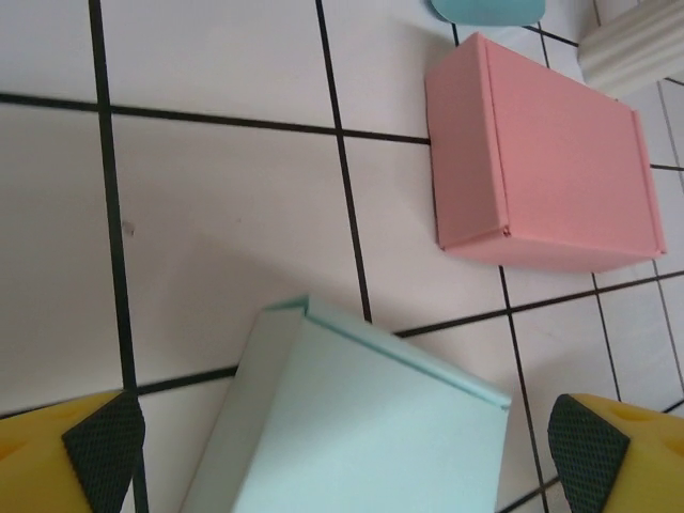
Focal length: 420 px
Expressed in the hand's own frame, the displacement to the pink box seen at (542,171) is 3.9 inches to the right, 0.7 inches up and 5.5 inches forward.
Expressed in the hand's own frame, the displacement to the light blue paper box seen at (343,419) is 0.0 inches to the left, 1.2 inches down and 1.1 inches forward.
